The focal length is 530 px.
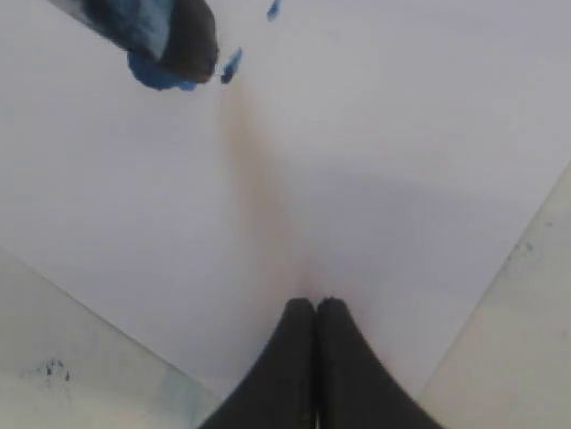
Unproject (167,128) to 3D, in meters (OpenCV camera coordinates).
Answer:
(-0.029, -0.021, 0.134)

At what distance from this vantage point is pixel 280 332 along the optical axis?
0.099 m

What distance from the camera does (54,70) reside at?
13.5 centimetres

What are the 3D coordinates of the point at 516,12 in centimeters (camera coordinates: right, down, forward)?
(6.0, -5.3, 13.6)

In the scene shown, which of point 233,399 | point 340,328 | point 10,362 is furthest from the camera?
point 10,362

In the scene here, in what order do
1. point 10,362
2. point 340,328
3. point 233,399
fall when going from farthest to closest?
point 10,362 → point 340,328 → point 233,399

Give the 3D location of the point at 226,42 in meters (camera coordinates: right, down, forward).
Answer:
(-0.015, -0.044, 0.136)

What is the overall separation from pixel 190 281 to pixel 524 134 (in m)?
0.092

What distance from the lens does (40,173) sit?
0.133 meters

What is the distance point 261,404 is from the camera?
7.7 cm

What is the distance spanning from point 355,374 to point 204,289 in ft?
0.184

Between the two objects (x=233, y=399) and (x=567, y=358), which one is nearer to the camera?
(x=233, y=399)

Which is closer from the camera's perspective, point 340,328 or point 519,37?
point 340,328

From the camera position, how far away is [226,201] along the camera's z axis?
0.437 ft

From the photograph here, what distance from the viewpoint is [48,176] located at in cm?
13.3

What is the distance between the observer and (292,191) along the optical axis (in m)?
0.133

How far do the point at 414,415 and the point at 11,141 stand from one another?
0.113 m

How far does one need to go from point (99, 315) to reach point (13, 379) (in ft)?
0.078

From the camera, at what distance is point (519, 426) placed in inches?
5.10

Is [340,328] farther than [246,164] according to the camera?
No

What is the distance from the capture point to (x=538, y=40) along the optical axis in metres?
0.136

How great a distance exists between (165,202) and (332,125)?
0.046 m

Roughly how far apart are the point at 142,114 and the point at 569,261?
11.3 centimetres
